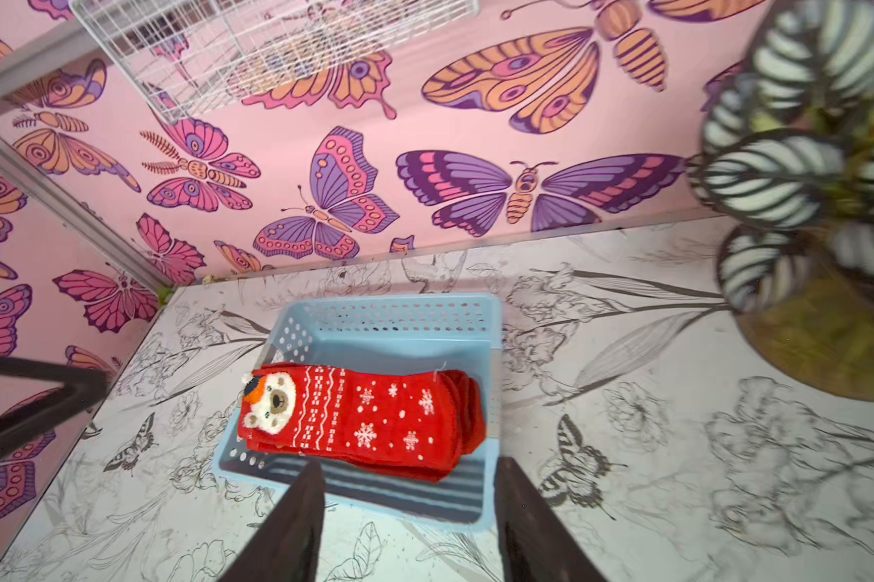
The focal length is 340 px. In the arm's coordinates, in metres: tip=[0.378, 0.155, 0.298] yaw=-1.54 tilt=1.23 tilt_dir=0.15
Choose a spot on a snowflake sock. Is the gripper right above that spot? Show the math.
Snowflake sock: at (401, 426)
Going straight down, the gripper lands at: (515, 579)
Offset right in the picture ≈ -0.088 m
Offset up in the picture ≈ 0.114 m
Picture right, in the arm's axes = (cos(yaw), sin(yaw)) = (cos(-1.54), sin(-1.54)) = (0.031, -1.000)
Picture up, in the arm's axes = (-sin(yaw), cos(yaw)) = (1.000, 0.031)
Move = offset right * picture right + offset up * picture up = -0.088 * (0.031, -1.000) + 0.114 * (1.000, 0.031) = (0.111, 0.092) m
Goal = tip + move = (0.378, 0.155) + (0.111, 0.092) = (0.489, 0.247) m
Length of the move = sqrt(0.111^2 + 0.092^2) = 0.144 m
Lined up (within 0.02 m)? 0.144 >= 0.02, so no
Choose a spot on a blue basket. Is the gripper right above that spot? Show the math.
Blue basket: at (384, 334)
Going straight down, the gripper lands at: (515, 579)
Offset right in the picture ≈ -0.126 m
Offset up in the picture ≈ 0.250 m
Picture right, in the arm's axes = (cos(yaw), sin(yaw)) = (cos(-1.54), sin(-1.54)) = (0.031, -1.000)
Picture up, in the arm's axes = (-sin(yaw), cos(yaw)) = (1.000, 0.031)
Move = offset right * picture right + offset up * picture up = -0.126 * (0.031, -1.000) + 0.250 * (1.000, 0.031) = (0.246, 0.134) m
Goal = tip + move = (0.378, 0.155) + (0.246, 0.134) = (0.624, 0.289) m
Length of the move = sqrt(0.246^2 + 0.134^2) = 0.280 m
Lined up (within 0.02 m)? 0.280 >= 0.02, so no
